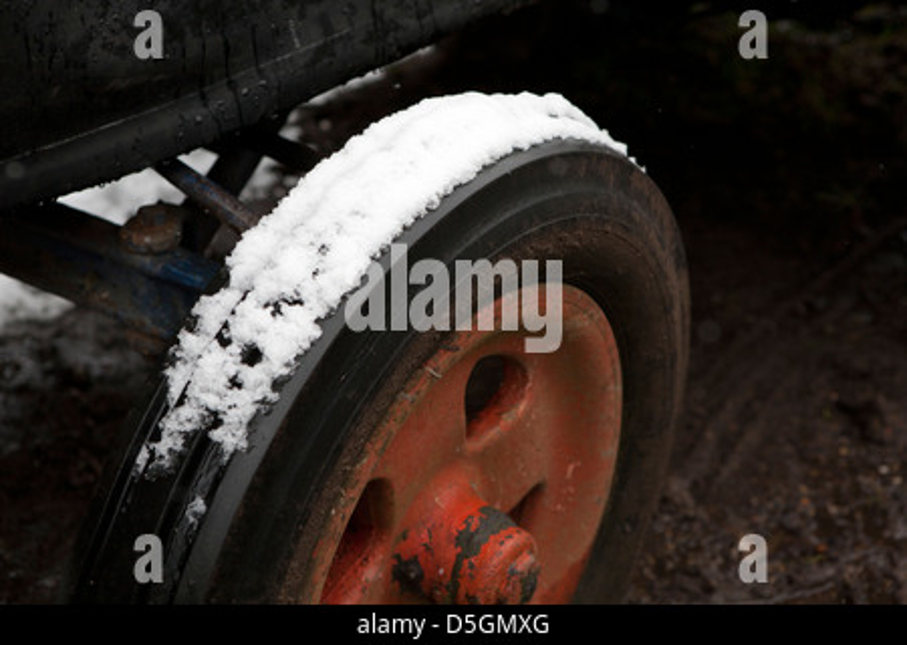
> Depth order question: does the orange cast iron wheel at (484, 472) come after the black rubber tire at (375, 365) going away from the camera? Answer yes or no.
yes
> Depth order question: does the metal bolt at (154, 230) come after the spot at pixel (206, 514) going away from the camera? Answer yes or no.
yes
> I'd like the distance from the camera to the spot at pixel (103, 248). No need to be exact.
Close to 98 cm.
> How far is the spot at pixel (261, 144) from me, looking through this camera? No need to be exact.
The spot at pixel (261, 144) sits about 108 cm away.
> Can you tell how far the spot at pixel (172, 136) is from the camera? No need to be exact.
The camera is 87 cm from the spot at pixel (172, 136).
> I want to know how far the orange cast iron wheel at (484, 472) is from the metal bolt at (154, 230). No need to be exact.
Estimated: 28 cm.
